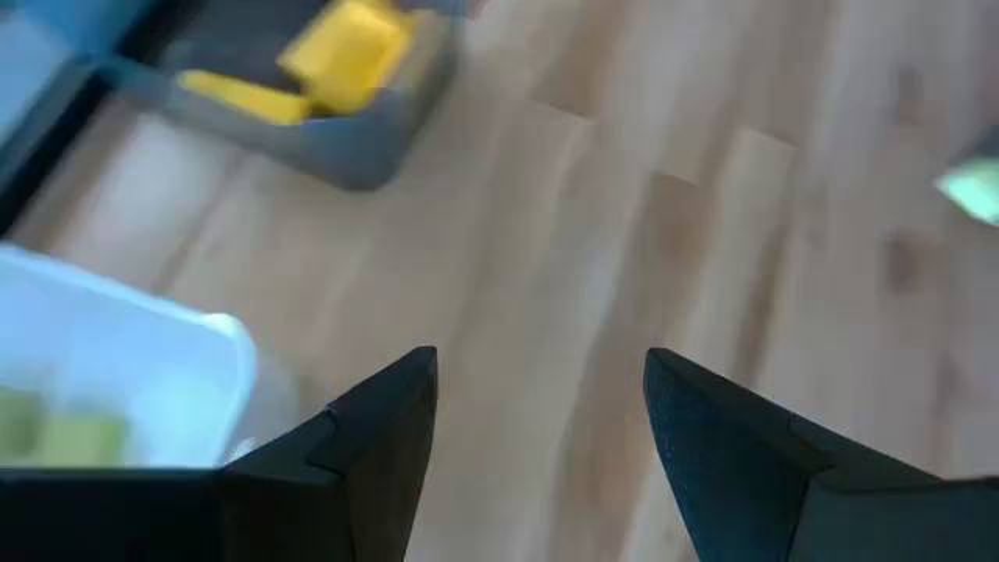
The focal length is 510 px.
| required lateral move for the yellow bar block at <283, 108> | left |
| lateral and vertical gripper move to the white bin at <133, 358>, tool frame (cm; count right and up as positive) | (-19.7, -6.5) |
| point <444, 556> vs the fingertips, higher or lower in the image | lower |
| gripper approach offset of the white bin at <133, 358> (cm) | 12.7 |
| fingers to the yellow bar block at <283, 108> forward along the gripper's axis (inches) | 7.8 |
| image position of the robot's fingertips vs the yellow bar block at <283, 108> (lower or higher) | lower |
